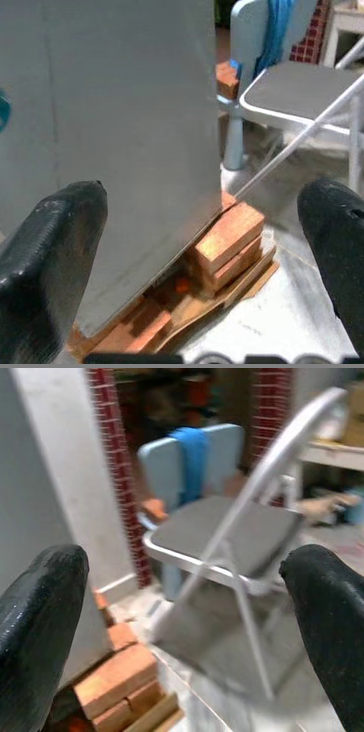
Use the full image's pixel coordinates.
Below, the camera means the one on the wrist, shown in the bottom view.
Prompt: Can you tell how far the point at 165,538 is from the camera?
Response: 82.3 centimetres

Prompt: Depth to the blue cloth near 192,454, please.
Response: 92.5 centimetres

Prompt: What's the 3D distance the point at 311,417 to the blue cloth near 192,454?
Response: 46.5 centimetres

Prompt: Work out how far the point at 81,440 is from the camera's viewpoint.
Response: 92.9 centimetres

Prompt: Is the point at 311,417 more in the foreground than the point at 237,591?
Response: yes

